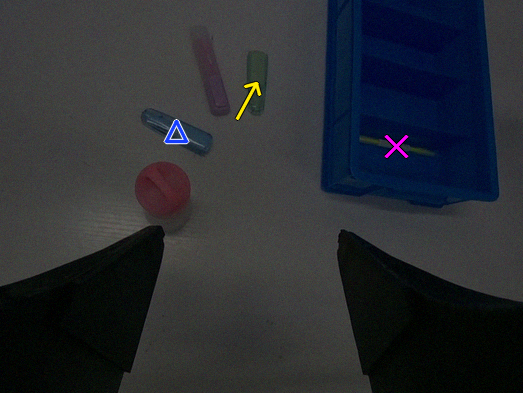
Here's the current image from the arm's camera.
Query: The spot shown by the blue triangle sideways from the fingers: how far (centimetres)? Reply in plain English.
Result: Seen from the wrist camera, the spot shown by the blue triangle is offset from the fingertips by 9.3 centimetres left.
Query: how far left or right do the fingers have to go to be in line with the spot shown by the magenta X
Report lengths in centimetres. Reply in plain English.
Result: In the left-right direction, the spot shown by the magenta X is displaced from the claw by 19.0 centimetres right.
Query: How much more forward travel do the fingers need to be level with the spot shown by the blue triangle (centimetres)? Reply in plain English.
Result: The spot shown by the blue triangle lies ahead of the gripper tips, along the gripper axis, by 20.8 centimetres.
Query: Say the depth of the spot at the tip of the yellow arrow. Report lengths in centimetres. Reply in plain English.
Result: Seen from the camera, the spot at the tip of the yellow arrow lies at a depth of 40.7 centimetres.
